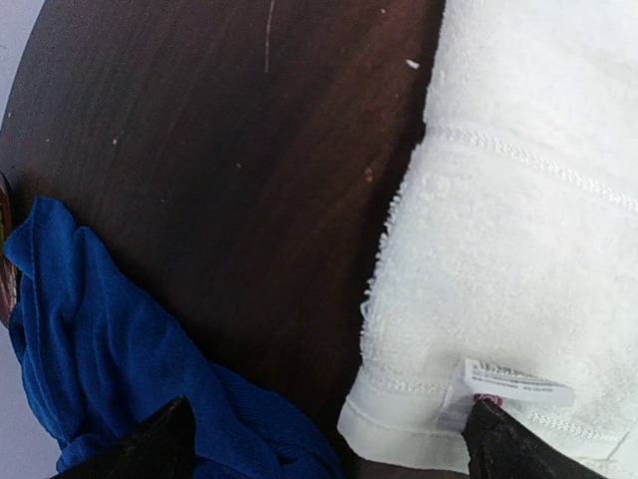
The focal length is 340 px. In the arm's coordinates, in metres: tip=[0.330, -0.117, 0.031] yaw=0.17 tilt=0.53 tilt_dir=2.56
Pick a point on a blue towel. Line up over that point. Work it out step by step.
Blue towel: at (105, 356)
Going straight down, the gripper lands at: (343, 408)
Error right in the picture ≈ -0.132 m
Error up in the picture ≈ -0.009 m, after correcting for the viewing angle (in raw pixels, the point is above the landing spot)
Picture right, in the arm's axes = (cos(yaw), sin(yaw)) = (cos(0.17), sin(0.17)) = (0.986, 0.169)
Picture up, in the arm's axes = (-sin(yaw), cos(yaw)) = (-0.169, 0.986)
Move = error right × picture right + error up × picture up = -0.132 × (0.986, 0.169) + (-0.009) × (-0.169, 0.986) = (-0.129, -0.031) m
Target = tip + move = (0.330, -0.117) + (-0.129, -0.031) = (0.201, -0.148) m
Length of the move = √((-0.129)² + (-0.031)²) = 0.133 m
Lined up before the move (within 0.02 m)? 0.133 ≥ 0.02, so no
